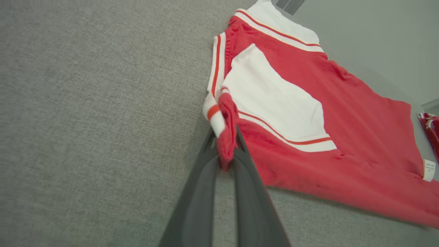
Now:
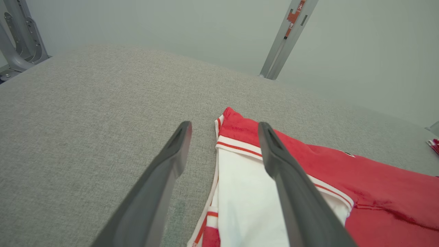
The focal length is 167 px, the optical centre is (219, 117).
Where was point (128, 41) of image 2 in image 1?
out of view
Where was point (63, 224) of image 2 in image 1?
[36, 109]
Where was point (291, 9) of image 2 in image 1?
out of view
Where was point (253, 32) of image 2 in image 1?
out of view
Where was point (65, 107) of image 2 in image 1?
out of view
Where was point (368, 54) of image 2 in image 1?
[396, 12]
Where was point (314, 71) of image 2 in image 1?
[334, 18]
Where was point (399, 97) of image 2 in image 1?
[406, 69]
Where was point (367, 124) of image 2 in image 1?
[373, 82]
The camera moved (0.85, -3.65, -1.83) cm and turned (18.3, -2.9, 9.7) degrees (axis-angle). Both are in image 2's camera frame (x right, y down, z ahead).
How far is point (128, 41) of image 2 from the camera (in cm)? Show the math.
Match in image 1: out of view, so can't triangulate
Depth by eye ≈ 66.7 cm
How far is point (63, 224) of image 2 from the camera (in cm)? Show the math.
Match in image 1: (36, 109)
Lens distortion: too large to triangulate
Depth by eye ≈ 12.8 cm
